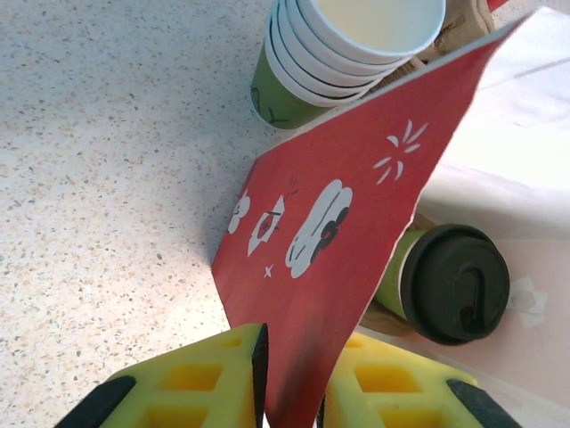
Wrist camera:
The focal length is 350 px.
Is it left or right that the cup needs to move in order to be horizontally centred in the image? Left
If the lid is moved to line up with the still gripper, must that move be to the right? No
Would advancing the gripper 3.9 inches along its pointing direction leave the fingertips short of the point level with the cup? Yes
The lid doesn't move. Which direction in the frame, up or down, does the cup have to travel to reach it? Down
